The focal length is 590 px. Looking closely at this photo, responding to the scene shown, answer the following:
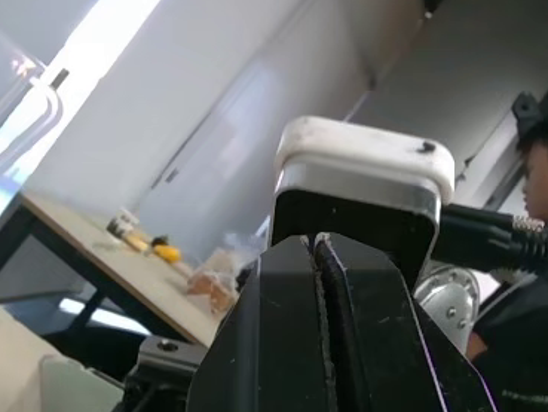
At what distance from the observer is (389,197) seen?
14.1 cm

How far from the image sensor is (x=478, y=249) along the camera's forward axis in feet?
0.505

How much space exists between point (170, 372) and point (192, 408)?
91mm

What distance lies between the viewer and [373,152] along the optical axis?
14.5 centimetres

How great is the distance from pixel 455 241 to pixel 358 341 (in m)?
0.097

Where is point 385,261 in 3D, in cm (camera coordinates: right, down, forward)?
(1.5, 0.7, 8.0)

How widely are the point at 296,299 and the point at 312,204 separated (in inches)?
2.99

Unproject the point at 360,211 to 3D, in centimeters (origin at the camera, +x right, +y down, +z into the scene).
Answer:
(2.1, 0.2, 14.4)

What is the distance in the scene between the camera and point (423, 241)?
0.144m

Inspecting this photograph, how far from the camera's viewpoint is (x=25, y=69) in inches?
20.73

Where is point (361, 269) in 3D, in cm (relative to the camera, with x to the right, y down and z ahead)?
(1.1, 0.8, 7.6)

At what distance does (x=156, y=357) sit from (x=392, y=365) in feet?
0.339

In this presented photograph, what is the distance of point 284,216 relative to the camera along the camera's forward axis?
15.0 centimetres

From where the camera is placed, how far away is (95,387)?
1.622ft

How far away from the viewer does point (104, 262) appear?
4.532 feet

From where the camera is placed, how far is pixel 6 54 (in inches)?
19.58
